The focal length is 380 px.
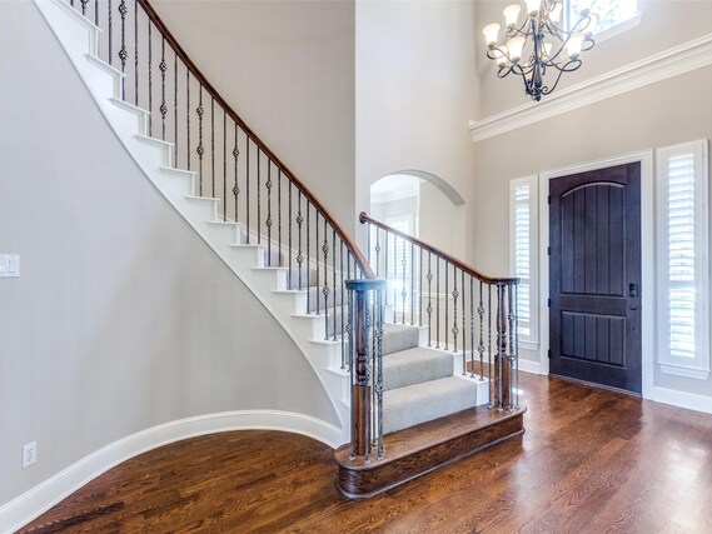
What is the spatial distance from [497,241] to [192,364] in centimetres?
391

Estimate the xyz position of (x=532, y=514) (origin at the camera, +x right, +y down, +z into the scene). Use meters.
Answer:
(0.90, 1.27, 1.97)

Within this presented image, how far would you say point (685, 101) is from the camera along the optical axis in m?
3.53

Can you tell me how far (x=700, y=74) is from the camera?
3448 mm

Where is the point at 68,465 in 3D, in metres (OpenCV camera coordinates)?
(-1.63, 1.13, 2.14)

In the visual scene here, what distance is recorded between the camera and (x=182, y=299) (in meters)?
2.82

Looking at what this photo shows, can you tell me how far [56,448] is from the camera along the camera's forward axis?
2.07 metres

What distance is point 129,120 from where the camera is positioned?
2515mm

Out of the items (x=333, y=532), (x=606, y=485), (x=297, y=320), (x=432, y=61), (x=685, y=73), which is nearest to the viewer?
(x=333, y=532)

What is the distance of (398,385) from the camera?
2.88 m

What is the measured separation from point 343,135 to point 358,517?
3246 millimetres

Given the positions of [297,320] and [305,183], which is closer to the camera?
[297,320]

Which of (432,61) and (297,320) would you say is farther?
(432,61)

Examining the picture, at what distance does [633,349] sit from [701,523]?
2222 mm

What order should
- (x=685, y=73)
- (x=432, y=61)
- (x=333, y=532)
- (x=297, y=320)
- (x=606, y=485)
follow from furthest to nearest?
(x=432, y=61), (x=685, y=73), (x=297, y=320), (x=606, y=485), (x=333, y=532)

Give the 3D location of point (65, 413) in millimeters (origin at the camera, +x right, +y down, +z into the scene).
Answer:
(-1639, 826, 2124)

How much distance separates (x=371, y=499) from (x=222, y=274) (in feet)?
6.14

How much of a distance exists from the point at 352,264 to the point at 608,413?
2638mm

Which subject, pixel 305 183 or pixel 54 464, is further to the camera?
pixel 305 183

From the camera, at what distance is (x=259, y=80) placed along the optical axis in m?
4.05

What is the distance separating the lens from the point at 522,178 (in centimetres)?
473

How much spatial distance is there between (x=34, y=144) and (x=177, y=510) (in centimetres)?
204

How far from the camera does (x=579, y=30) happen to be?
2.76m
